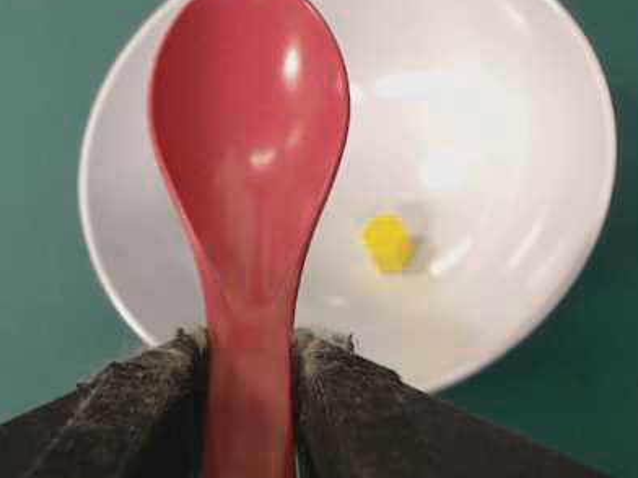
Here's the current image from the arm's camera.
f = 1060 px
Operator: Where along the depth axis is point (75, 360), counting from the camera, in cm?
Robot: Somewhere near 36 centimetres.
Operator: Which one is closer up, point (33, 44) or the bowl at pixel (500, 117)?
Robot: Pretty sure it's the bowl at pixel (500, 117).
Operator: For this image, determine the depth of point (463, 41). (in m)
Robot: Looks like 0.35 metres.
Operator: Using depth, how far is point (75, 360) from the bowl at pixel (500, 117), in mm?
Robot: 165 millimetres or so.
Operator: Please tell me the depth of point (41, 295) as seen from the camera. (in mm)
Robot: Roughly 376 millimetres from the viewpoint.
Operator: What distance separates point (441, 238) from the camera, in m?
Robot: Roughly 0.35 metres from the viewpoint.
